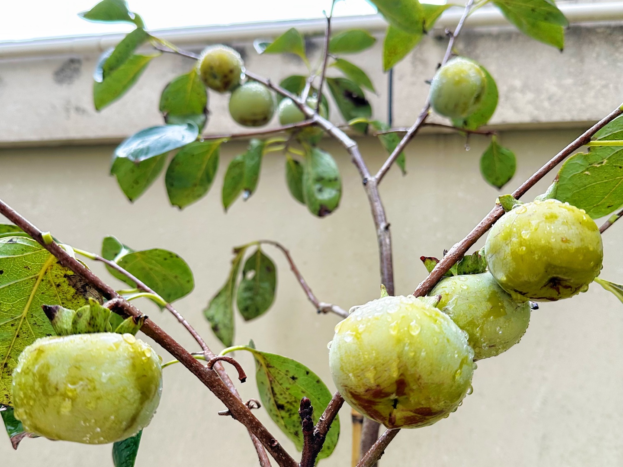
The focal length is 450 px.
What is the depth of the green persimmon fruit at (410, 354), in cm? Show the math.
Opposite edges: (329, 364), (474, 364)
Actual size ≈ 8.2 cm
Size in the image = 474 − 329 = 145 px
Distance = focal length × actual size ÷ size in the image = 450 × 8.2 ÷ 145 = 25.4 cm
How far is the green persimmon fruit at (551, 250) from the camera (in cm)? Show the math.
Opposite edges: (485, 250), (603, 250)
Actual size ≈ 7.3 cm
Size in the image = 603 − 485 = 118 px
Distance = focal length × actual size ÷ size in the image = 450 × 7.3 ÷ 118 = 27.8 cm
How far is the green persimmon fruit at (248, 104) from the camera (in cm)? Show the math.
Opposite edges: (228, 104), (274, 104)
Actual size ≈ 7.6 cm
Size in the image = 274 − 228 = 46 px
Distance = focal length × actual size ÷ size in the image = 450 × 7.6 ÷ 46 = 74.3 cm
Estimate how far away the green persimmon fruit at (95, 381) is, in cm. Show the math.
Opposite edges: (11, 387), (162, 387)
Actual size ≈ 8.7 cm
Size in the image = 162 − 11 = 151 px
Distance = focal length × actual size ÷ size in the image = 450 × 8.7 ÷ 151 = 25.9 cm
